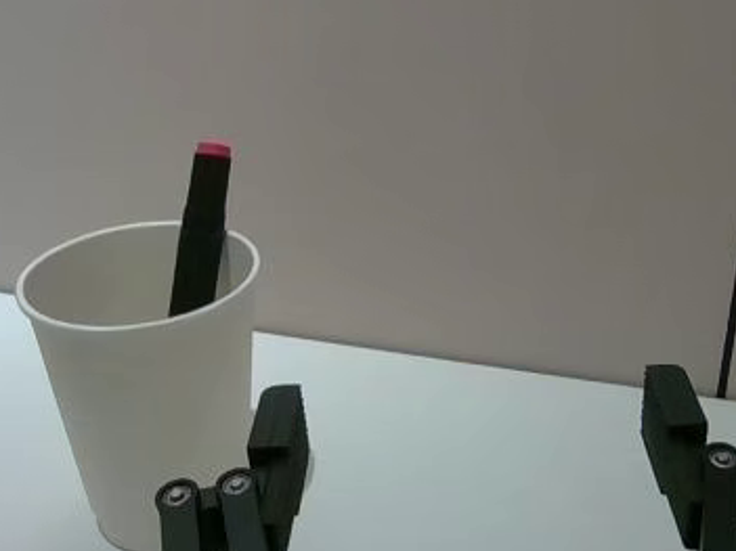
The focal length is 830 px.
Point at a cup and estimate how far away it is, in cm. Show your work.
Location: (149, 384)
Edge pixels: (62, 414), (249, 347)
Span in the image = √((249 - 62)² + (414 - 347)²) = 199 px
Physical span ≈ 7.3 cm
Distance = focal length × physical span / span in the image = 830 × 7.3 / 199 = 30.4 cm
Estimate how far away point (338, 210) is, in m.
0.459
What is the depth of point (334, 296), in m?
0.479
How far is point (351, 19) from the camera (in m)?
0.415
